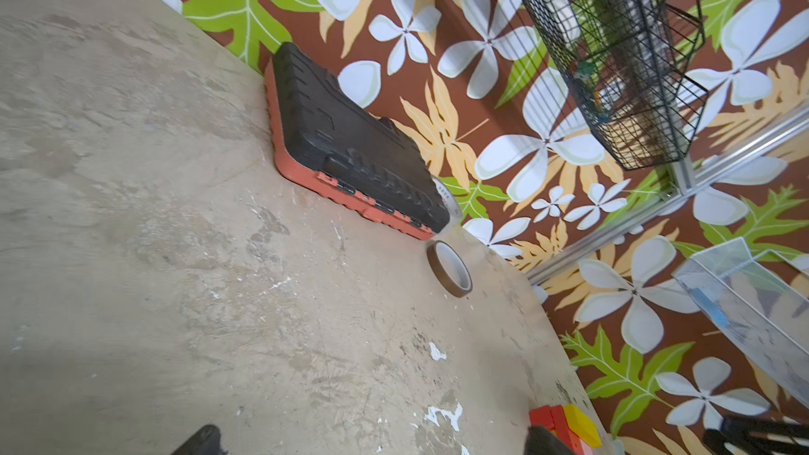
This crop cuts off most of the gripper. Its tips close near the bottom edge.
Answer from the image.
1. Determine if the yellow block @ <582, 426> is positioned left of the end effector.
no
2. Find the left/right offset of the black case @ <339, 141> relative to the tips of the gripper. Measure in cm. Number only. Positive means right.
-3
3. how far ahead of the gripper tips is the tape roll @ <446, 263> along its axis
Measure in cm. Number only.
39
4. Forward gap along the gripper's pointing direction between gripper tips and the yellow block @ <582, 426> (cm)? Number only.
20
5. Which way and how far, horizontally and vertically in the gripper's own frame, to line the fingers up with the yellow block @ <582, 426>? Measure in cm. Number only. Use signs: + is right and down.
[27, 25]
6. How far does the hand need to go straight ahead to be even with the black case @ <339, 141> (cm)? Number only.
29
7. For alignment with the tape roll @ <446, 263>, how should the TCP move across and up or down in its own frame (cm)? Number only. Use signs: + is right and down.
[13, 13]
